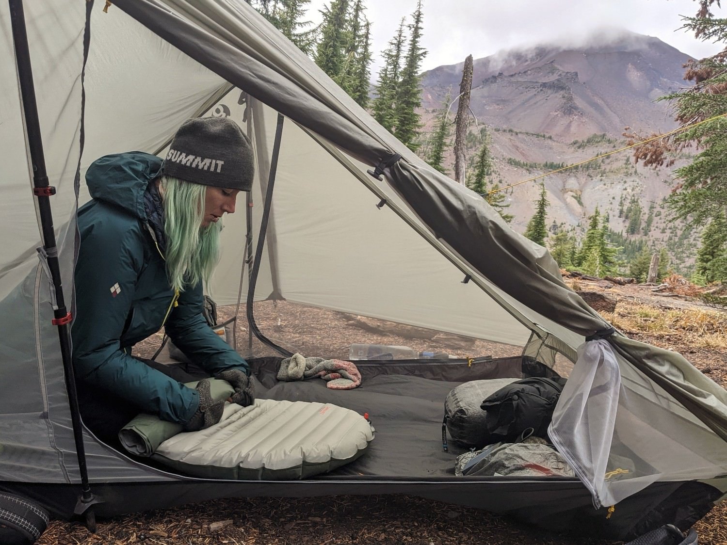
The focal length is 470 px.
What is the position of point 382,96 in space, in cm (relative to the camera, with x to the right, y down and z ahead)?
(73, -681, 1831)

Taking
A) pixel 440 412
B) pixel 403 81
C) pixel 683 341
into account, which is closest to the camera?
pixel 440 412

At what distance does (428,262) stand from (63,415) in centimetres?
245

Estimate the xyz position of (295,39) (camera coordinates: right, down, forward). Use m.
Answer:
(-2.70, -9.21, 18.66)

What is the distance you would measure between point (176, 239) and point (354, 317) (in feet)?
7.49

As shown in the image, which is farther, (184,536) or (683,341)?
(683,341)

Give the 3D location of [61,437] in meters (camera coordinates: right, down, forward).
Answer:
(-1.12, 0.61, 1.76)

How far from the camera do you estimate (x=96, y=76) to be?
2271mm

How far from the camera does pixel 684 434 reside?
1.92m

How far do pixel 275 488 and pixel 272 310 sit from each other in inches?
86.9

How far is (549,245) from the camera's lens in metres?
27.3

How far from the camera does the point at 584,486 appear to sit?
5.94 feet

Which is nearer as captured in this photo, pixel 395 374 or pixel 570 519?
pixel 570 519

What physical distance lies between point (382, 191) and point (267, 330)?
148cm

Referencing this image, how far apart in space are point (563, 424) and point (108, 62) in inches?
103

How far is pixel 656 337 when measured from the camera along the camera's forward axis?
5.41 meters

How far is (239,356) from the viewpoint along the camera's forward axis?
8.35ft

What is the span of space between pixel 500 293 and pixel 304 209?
1672 millimetres

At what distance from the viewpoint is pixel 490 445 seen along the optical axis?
2182 mm

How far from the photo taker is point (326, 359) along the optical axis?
3445 mm

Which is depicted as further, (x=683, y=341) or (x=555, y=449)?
(x=683, y=341)

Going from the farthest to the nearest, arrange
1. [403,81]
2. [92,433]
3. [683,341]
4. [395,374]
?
[403,81]
[683,341]
[395,374]
[92,433]

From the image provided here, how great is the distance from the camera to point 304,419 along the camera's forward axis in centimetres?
232
